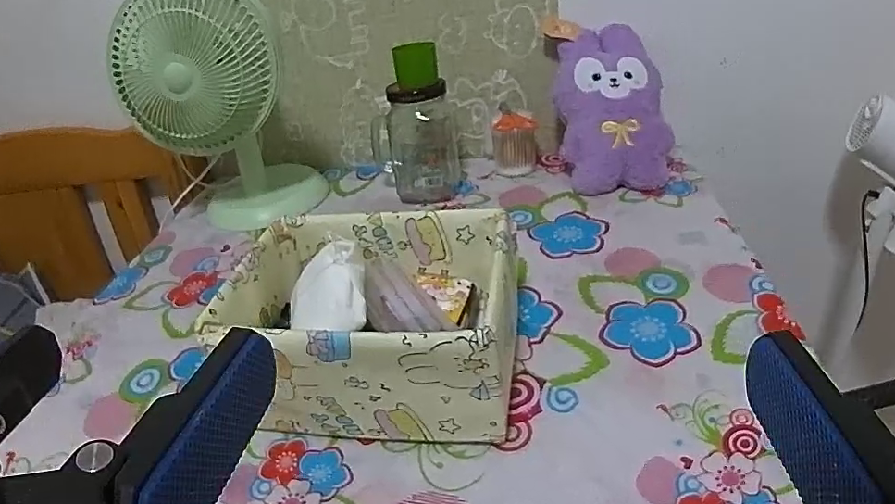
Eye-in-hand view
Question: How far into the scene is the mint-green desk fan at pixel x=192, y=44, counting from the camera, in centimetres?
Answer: Estimated at 52.2 centimetres.

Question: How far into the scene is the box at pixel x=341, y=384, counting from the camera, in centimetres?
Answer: Estimated at 32.0 centimetres.

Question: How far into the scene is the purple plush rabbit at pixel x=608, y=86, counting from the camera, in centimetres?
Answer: Estimated at 67.1 centimetres.

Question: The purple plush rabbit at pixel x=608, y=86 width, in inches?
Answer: Maybe 4.9 inches.

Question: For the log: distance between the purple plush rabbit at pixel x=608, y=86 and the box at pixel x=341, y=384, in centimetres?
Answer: Around 47.4 centimetres, point to point.

